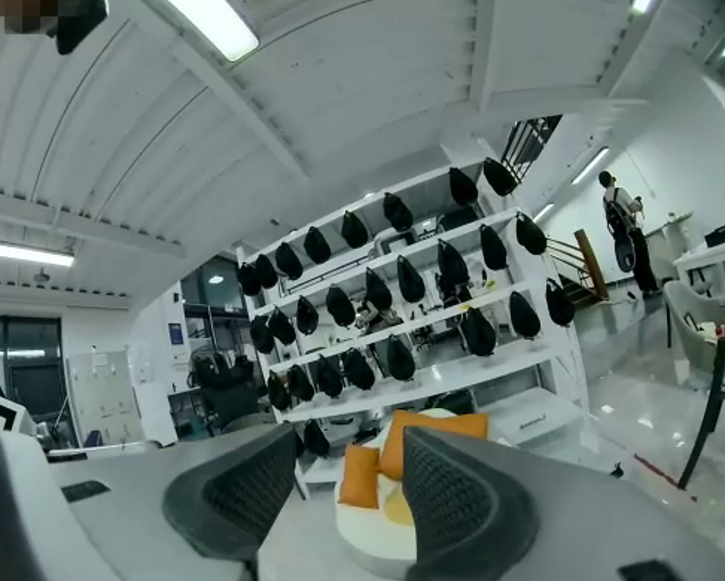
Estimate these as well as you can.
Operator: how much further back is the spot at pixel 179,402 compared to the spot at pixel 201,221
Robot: roughly 67 centimetres
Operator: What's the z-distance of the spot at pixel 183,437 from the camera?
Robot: roughly 267 centimetres
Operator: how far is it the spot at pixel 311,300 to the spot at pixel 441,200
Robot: roughly 125 centimetres
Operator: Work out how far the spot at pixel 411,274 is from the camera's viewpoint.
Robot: roughly 126 centimetres
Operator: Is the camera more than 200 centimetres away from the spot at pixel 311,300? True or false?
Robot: false
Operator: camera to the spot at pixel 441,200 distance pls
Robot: roughly 170 centimetres
